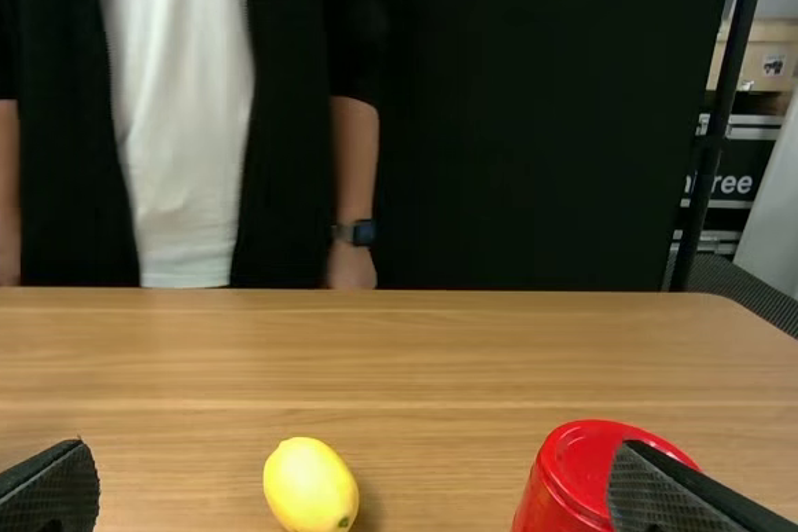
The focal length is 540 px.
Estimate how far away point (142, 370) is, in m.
0.477
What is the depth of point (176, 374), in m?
0.470
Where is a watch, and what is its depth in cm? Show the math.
Position in the image: (360, 233)
Endpoints: (333, 233), (375, 233)
Size in pixels = 375 − 333 = 42 px
Actual size ≈ 5.5 cm
Depth = focal length × actual size ÷ size in pixels = 540 × 5.5 ÷ 42 = 70.7 cm
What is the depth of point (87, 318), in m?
0.571
